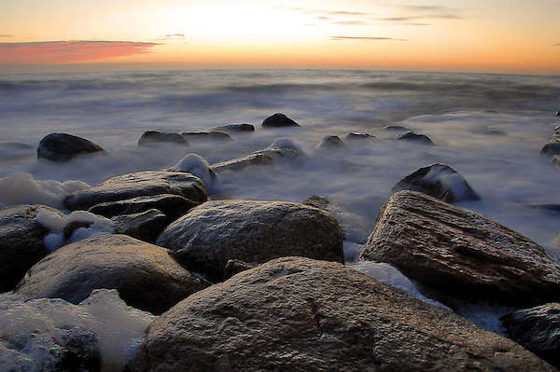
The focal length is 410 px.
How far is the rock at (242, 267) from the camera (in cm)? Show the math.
Opposite edges: (224, 278), (258, 263)
Physical size ≈ 21.5 cm
Size in the image = sqrt((258 - 224)^2 + (278 - 263)^2) = 37 px
Distance = focal length * physical size / size in the image = 410 * 21.5 / 37 = 238.2 cm
